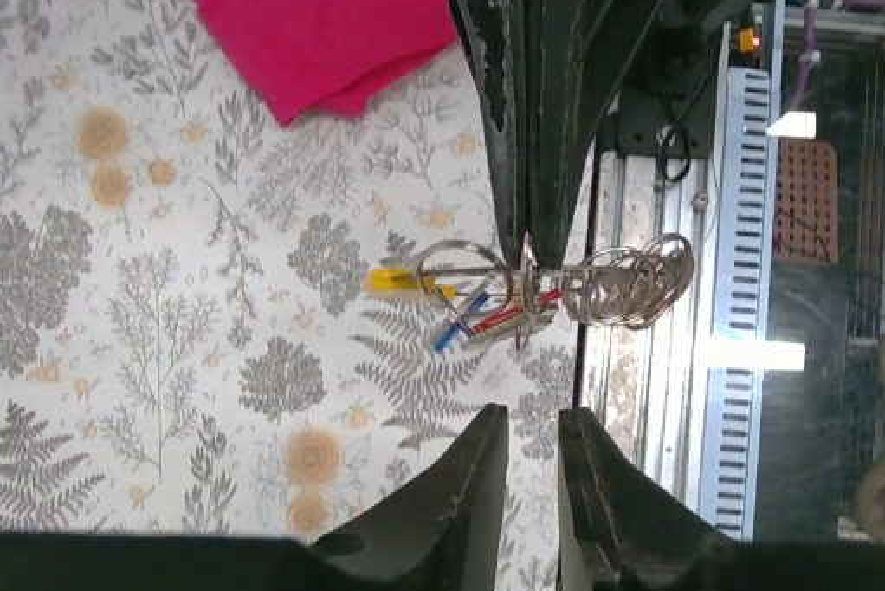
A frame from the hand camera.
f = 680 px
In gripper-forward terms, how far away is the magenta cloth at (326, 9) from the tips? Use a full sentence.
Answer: Looking down the gripper's axis, the fingertips are behind the magenta cloth by 15.9 inches.
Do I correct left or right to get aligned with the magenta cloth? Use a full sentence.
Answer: From the hand's current position, the magenta cloth is to the left.
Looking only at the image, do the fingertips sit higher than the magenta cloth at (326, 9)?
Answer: No.
